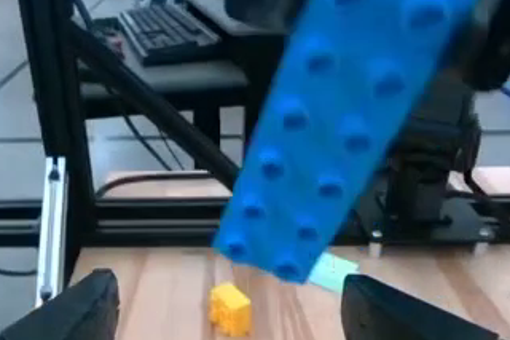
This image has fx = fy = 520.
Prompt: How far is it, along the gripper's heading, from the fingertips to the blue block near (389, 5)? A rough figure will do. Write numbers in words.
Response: fifteen millimetres

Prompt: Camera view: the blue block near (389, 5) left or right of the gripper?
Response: right

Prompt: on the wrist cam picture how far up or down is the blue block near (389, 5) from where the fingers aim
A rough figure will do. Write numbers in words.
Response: up: fifty-seven millimetres

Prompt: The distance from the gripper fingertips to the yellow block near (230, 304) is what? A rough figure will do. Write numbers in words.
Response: three hundred twenty-nine millimetres

